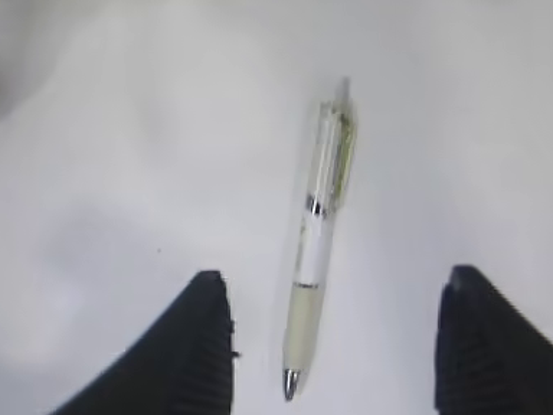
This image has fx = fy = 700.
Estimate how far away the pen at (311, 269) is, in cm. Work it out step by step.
True span ≈ 15.0 cm
Edges: (288, 400), (346, 79)
Span in the image = √((346 − 288)² + (400 − 79)²) = 326 px
Depth = focal length × true span ÷ span in the image = 700 × 15.0 ÷ 326 = 32.2 cm
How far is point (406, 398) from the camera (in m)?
0.32
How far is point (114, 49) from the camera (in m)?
0.35
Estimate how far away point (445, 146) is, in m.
0.32
